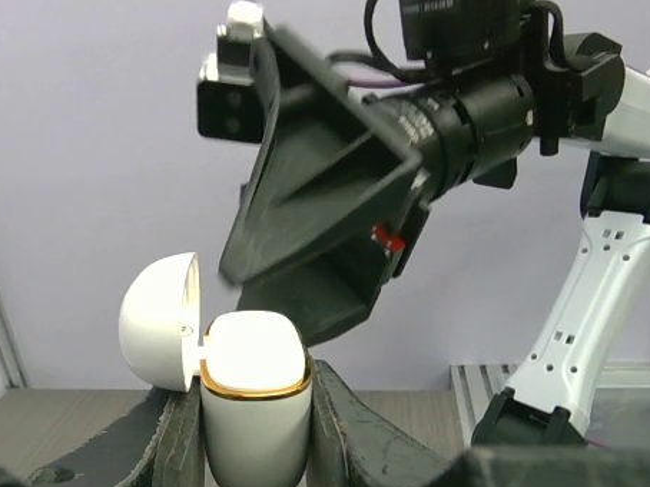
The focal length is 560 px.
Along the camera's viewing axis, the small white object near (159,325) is 4.2 inches out.
